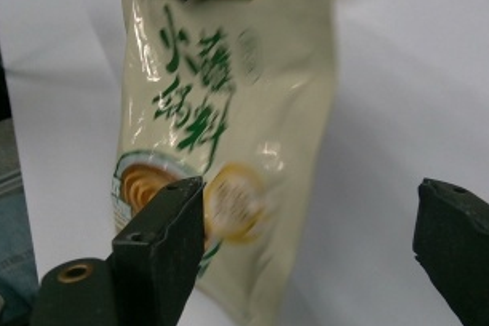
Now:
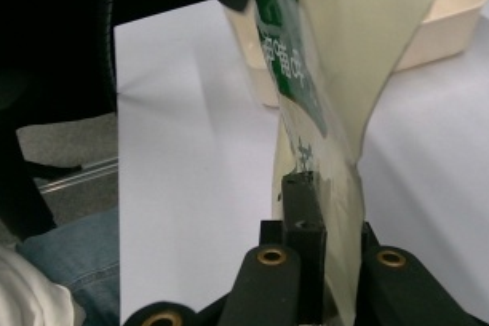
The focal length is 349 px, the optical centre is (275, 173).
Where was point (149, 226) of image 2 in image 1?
[58, 175]
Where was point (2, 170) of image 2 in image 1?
out of view
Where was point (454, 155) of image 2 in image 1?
[349, 68]
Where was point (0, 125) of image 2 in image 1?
out of view
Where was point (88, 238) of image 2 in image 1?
out of view
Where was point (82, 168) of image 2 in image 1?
out of view
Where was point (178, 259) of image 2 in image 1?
[94, 198]
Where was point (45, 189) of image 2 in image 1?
out of view
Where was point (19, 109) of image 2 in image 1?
out of view
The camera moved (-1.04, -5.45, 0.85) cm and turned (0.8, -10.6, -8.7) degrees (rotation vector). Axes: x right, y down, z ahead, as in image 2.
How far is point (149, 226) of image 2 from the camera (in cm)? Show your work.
Match in image 1: (58, 175)
Lens distortion: small
Without the rotation = (58, 175) rotated by (-0.8, 10.6, 8.7) degrees = (141, 154)
Disparity in y = 154 - 226 = -72 px
Pixels from centre = 154 - 173 = -19 px
Depth = (focal length * move down - pixels from centre * move ahead) / disparity = (349 * (-5.45) - (-19) * 0.85) / (-72) = (-1902.05 - (-16.15)) / (-72) = -1885.9 / (-72) = 26.2 cm
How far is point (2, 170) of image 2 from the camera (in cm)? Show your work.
Match in image 1: out of view, so can't triangulate
Depth by eye: about 41.3 cm
